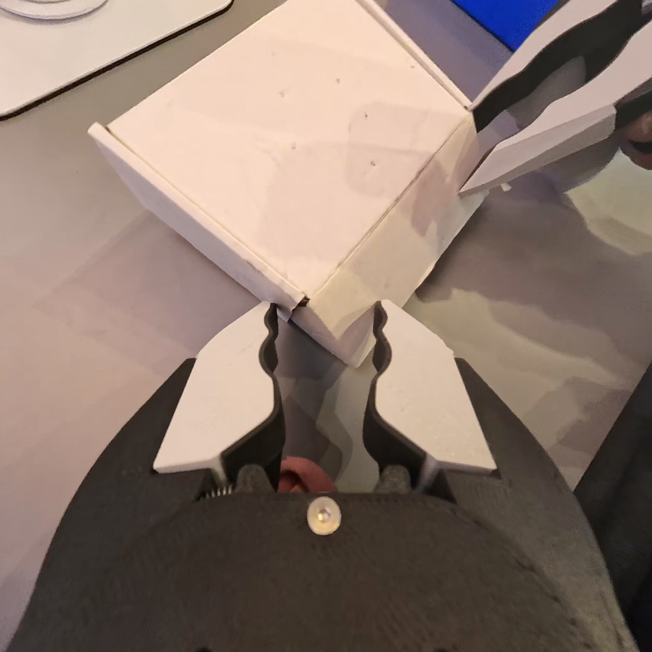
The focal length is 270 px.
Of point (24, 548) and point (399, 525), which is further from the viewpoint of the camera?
point (24, 548)

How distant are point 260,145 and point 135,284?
10.7cm

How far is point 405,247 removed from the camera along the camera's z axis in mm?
145

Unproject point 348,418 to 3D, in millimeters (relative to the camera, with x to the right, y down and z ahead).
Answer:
(13, 53, 155)

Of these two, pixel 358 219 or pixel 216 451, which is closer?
pixel 216 451

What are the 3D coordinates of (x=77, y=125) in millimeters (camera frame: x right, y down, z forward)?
(-163, -132, 180)

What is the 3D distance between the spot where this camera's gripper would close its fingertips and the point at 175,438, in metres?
0.093

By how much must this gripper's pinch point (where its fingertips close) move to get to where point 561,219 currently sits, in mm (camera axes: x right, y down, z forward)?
(181, -72, 68)

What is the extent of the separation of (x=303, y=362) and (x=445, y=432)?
102 mm

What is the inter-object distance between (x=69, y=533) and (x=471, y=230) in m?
0.238

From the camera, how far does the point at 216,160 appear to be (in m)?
0.113

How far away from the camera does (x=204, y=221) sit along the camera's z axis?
0.108m

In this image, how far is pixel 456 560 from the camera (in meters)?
0.044

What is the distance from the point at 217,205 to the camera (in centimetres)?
11.1

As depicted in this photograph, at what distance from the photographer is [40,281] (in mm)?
153

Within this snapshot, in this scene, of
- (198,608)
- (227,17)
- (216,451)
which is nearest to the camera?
(198,608)

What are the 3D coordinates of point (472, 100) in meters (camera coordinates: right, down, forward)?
(0.124, -0.191, 0.232)

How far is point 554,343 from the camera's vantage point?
0.183 metres

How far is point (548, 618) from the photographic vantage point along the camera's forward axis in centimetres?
3.8

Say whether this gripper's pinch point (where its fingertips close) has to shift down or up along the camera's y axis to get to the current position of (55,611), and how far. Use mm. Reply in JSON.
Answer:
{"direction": "down", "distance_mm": 54}

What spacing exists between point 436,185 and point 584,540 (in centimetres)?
15.2

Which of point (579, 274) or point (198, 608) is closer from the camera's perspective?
point (198, 608)

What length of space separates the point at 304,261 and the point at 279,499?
89 mm

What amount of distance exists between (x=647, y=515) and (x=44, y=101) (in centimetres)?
44.3

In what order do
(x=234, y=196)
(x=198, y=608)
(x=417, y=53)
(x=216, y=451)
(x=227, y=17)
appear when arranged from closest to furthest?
(x=198, y=608)
(x=216, y=451)
(x=234, y=196)
(x=417, y=53)
(x=227, y=17)

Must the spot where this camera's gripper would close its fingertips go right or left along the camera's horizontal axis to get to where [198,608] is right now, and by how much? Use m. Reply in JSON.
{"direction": "left", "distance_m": 0.018}

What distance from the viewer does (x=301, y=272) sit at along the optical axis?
116 mm
